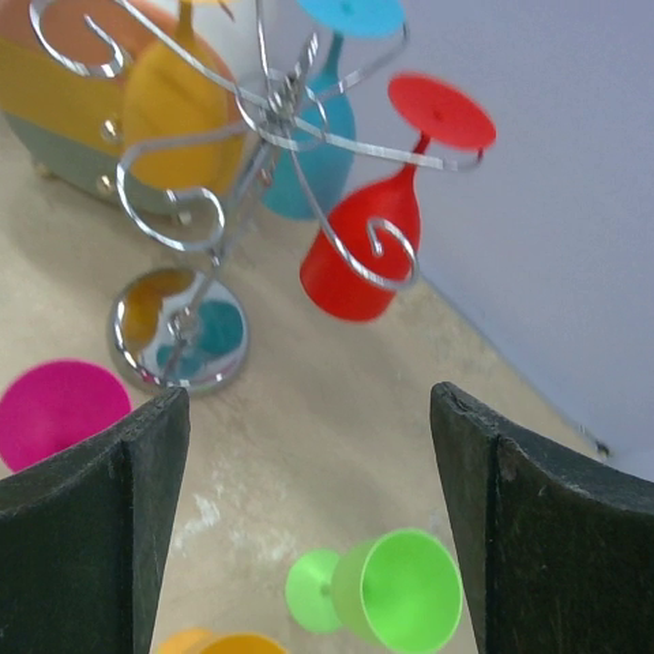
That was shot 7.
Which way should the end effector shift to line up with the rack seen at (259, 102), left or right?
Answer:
left
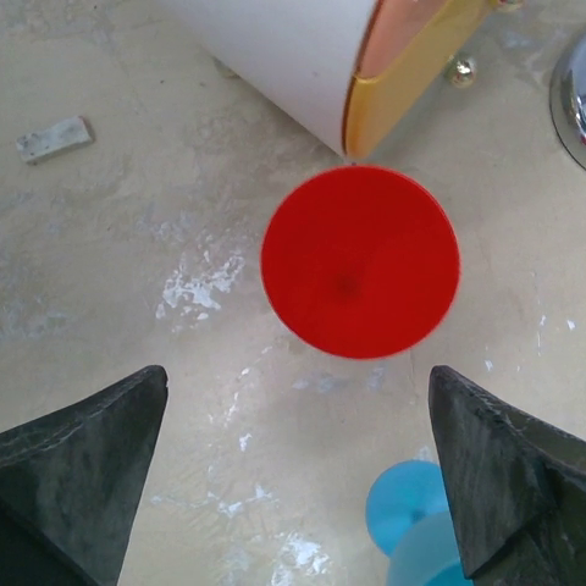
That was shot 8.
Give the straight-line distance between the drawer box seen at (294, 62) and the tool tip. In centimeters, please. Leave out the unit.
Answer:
14.5
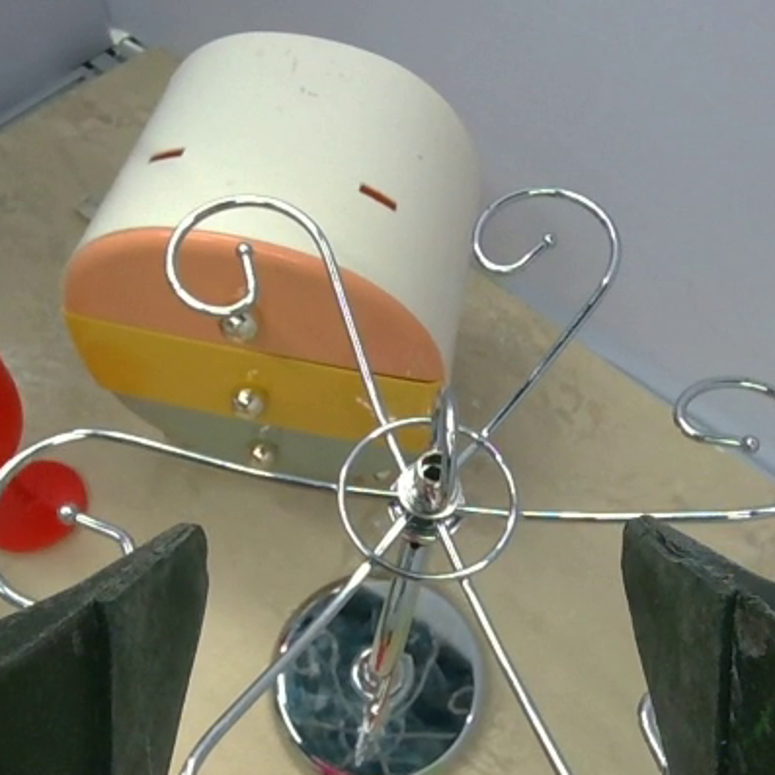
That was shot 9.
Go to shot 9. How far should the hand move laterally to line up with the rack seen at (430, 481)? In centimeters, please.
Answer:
0.6 to the right
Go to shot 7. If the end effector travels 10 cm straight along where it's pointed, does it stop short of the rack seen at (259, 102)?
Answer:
Yes.
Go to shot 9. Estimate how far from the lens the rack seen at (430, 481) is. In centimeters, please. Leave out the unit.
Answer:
22.9
